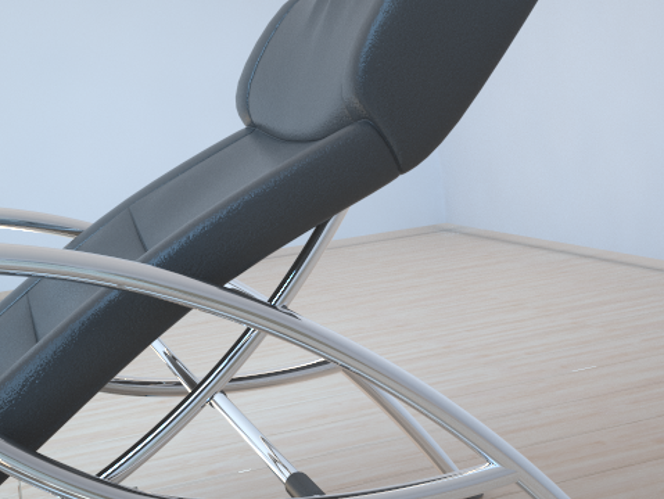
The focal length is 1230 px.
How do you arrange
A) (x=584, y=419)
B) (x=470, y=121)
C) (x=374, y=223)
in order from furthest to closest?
(x=374, y=223), (x=470, y=121), (x=584, y=419)

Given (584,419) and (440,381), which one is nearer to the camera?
(584,419)

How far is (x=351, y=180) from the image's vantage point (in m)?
1.41

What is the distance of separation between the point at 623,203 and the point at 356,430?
2.19m

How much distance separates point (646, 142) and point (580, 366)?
1.53 meters

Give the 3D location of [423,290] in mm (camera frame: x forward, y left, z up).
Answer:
(4707, -352, -157)

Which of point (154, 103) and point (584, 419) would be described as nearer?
point (584, 419)

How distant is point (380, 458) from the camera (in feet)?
8.54

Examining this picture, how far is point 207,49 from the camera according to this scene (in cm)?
618

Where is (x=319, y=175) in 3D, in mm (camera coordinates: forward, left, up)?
(1398, 13, 84)

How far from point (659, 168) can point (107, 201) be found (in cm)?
286

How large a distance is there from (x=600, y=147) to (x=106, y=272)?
3.72 metres

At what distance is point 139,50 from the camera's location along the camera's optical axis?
6.09 meters

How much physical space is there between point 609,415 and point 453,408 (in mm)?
1351

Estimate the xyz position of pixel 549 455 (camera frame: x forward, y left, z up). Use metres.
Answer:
(2.46, -0.44, -0.42)

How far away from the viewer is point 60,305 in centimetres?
180

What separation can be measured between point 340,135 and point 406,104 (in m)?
0.08

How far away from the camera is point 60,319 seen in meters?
1.75

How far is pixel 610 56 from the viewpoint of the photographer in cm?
458

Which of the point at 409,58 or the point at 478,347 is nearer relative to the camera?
the point at 409,58

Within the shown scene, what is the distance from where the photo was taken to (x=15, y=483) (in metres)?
2.80

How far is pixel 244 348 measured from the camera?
55.9 inches

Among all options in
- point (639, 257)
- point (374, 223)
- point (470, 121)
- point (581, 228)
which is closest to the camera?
point (639, 257)
